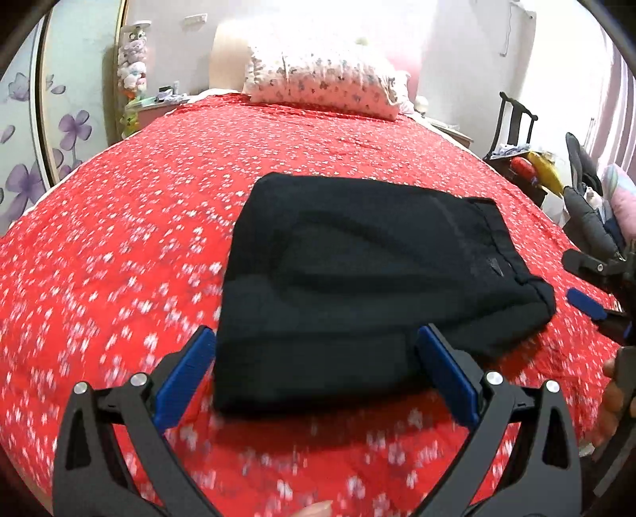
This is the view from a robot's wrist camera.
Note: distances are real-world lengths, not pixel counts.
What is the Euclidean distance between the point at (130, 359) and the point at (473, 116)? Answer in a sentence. The 3D distance between the point at (130, 359) and the point at (473, 116) comes to 253.4 cm.
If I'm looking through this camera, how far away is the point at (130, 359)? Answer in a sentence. The z-distance from the camera to the point at (130, 359) is 11.2 cm.
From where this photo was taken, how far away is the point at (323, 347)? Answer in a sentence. The range from the camera to the point at (323, 347) is 11.2 cm.
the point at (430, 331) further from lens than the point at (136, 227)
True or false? false
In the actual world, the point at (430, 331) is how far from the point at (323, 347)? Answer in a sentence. In the real scene, the point at (430, 331) and the point at (323, 347) are separated by 5.2 cm, point to point.
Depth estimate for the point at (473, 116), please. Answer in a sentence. From the lens, the point at (473, 116) is about 159.6 cm away.
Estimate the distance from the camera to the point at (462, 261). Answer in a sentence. In this image, the depth of the point at (462, 261) is roughly 18.3 cm.
